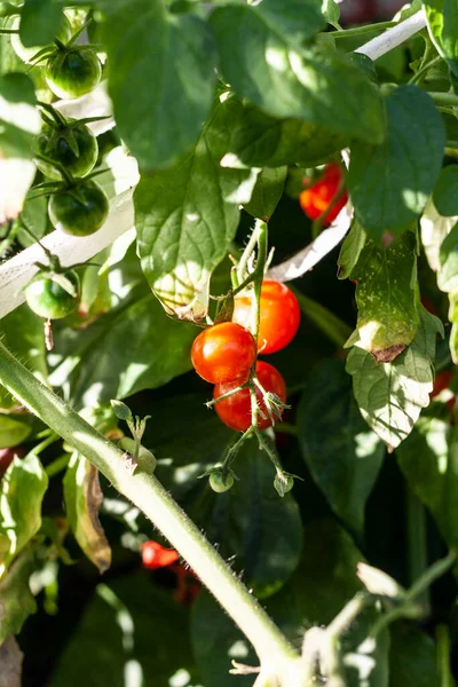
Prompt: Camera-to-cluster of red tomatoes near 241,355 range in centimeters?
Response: Maybe 50.3 centimetres.

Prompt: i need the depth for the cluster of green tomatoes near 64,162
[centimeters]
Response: It's 45.9 centimetres away.

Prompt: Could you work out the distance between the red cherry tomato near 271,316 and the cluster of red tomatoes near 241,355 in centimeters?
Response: ~4.2 centimetres

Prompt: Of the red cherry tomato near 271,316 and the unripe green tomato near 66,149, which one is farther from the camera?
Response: My answer is the red cherry tomato.

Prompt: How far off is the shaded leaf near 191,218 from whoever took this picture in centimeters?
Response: Roughly 46.2 centimetres from the viewpoint.

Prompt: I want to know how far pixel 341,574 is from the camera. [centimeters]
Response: I'd say 62.8 centimetres.

